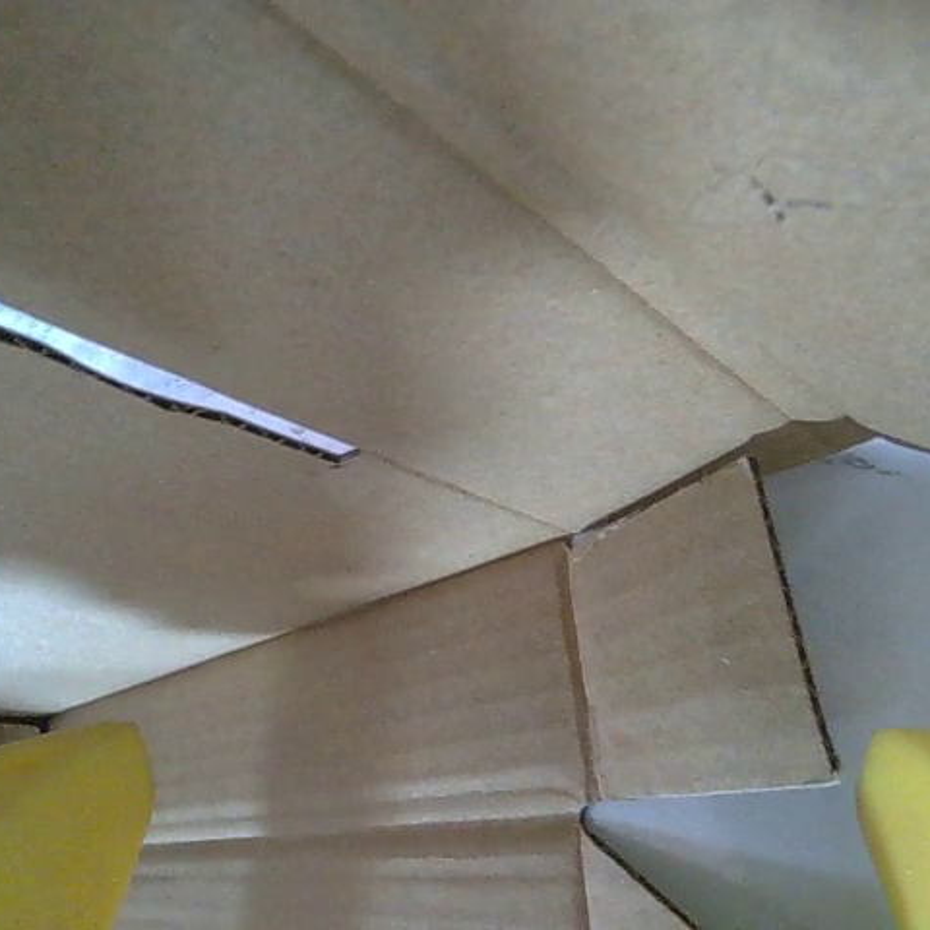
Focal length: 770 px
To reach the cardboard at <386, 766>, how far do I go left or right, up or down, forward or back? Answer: It needs 2.6 centimetres left, 5.9 centimetres down and 5.7 centimetres forward.
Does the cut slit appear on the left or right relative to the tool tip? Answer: Left.
